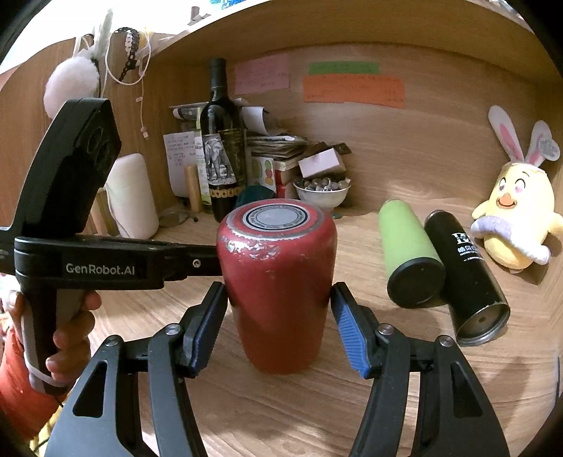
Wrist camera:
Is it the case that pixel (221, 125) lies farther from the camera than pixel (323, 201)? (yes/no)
no

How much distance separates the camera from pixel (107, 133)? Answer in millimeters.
roughly 108 millimeters

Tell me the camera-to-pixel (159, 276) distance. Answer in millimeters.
roughly 87 millimeters

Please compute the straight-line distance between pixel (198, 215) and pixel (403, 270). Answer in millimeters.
roughly 384 millimeters

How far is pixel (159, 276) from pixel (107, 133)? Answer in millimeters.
roughly 116 millimeters

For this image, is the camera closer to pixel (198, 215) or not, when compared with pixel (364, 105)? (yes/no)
no

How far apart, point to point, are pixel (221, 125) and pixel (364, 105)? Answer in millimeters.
roughly 268 millimeters

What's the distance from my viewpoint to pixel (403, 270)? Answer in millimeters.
roughly 177 millimeters

